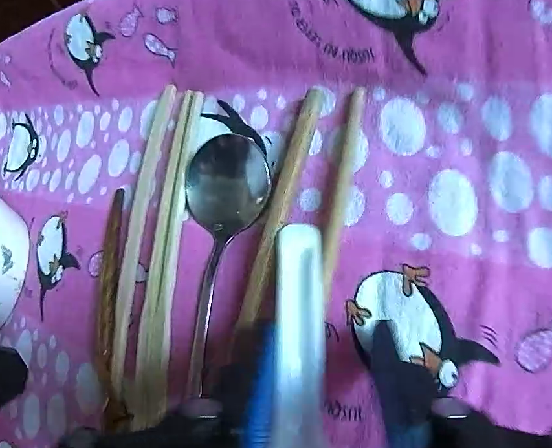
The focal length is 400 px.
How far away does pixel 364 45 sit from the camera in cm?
15.1

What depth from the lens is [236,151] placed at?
0.167 m

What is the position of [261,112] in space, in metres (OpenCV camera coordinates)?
(-0.007, -0.051, 0.178)

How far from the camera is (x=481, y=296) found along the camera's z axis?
11.9cm

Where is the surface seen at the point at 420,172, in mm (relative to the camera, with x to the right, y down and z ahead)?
(54, -19, 142)

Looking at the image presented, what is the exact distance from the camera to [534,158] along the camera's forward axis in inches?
4.81

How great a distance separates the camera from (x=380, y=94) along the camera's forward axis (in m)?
0.155

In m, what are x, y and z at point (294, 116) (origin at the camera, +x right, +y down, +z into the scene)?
(0.007, -0.047, 0.171)

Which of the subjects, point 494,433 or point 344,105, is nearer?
point 494,433

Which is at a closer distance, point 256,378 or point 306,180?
point 256,378

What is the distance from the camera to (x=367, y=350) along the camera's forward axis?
0.127 meters

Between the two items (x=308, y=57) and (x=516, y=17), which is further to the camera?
(x=308, y=57)

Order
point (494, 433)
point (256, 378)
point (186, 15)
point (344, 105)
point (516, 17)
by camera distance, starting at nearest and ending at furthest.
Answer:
point (494, 433), point (256, 378), point (516, 17), point (344, 105), point (186, 15)

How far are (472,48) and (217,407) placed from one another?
0.488ft

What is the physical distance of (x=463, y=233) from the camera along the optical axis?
0.129m

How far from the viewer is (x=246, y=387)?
0.297ft

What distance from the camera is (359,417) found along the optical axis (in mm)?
119

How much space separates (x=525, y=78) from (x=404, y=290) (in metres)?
0.094

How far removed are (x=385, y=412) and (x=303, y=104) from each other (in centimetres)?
12.7

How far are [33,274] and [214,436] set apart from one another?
188 millimetres

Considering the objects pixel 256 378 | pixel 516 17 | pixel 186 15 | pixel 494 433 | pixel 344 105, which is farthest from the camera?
pixel 186 15

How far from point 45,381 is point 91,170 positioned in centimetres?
12.1

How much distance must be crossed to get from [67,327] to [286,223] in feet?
0.411
